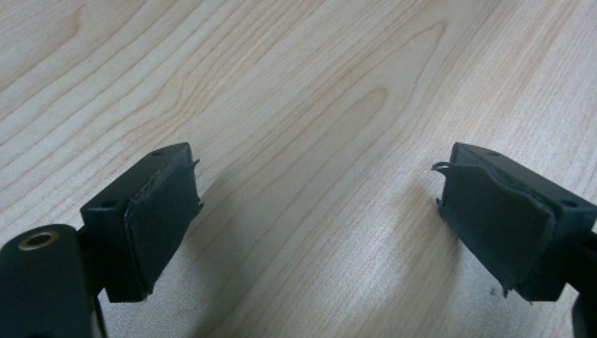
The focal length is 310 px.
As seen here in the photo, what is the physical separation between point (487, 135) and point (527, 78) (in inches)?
1.40

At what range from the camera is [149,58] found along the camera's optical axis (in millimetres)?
125

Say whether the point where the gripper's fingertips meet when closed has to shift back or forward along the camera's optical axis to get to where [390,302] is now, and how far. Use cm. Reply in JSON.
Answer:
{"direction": "back", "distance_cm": 2.1}

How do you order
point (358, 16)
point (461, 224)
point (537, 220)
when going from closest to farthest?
point (537, 220) < point (461, 224) < point (358, 16)

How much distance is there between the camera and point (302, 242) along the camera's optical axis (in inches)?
3.85

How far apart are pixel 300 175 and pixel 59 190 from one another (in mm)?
83

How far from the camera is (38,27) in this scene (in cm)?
13.2

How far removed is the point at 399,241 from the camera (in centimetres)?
9.8

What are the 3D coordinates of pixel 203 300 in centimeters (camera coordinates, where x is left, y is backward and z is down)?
(2.8, -9.2, 4.0)

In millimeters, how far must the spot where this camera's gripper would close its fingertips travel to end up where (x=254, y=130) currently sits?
34

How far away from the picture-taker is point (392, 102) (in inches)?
4.65

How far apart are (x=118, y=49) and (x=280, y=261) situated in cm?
11.0

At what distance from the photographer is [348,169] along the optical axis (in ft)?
0.35

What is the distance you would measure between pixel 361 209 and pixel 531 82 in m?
0.09

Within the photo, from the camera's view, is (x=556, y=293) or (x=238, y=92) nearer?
(x=556, y=293)

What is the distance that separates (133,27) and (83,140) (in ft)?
0.18

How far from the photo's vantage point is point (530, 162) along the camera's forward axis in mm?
109

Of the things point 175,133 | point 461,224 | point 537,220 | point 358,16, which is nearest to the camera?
point 537,220

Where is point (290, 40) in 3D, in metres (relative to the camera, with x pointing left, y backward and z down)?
(0.003, -0.130, -0.055)

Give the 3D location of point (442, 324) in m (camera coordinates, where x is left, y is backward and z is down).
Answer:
(-0.043, -0.090, 0.046)

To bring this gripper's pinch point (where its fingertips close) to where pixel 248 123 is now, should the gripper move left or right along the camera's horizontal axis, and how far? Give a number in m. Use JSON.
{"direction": "left", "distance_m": 0.029}

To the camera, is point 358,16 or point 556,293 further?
point 358,16

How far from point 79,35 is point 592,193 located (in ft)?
0.68

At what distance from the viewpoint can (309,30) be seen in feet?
0.43

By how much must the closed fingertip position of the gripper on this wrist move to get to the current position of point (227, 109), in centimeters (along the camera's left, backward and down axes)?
(3.7, -0.4, -2.9)

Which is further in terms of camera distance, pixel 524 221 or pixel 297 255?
pixel 297 255

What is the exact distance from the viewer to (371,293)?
93 mm
